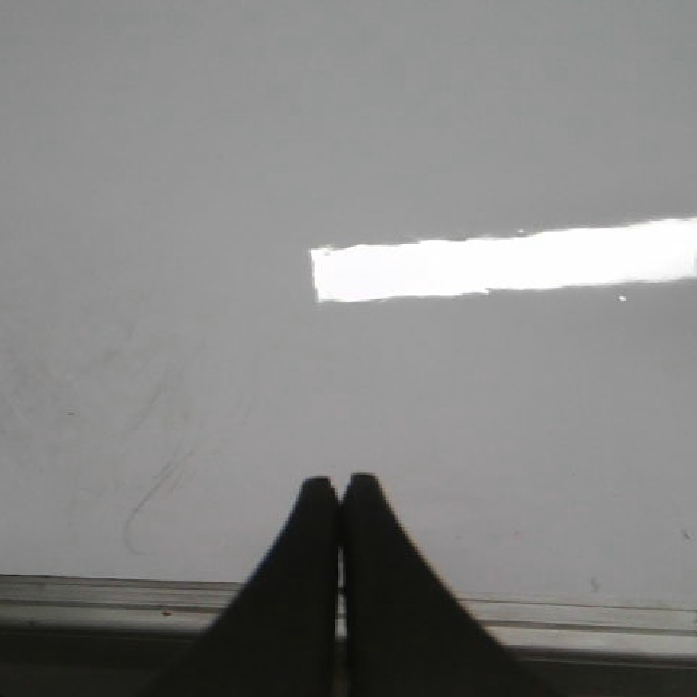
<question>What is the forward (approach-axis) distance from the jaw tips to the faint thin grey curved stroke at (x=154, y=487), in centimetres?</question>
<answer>16.0 cm</answer>
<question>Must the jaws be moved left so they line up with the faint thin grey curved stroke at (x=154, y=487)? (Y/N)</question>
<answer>Y</answer>
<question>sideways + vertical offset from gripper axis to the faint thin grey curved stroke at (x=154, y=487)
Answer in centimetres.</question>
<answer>left 7.7 cm, then down 9.4 cm</answer>
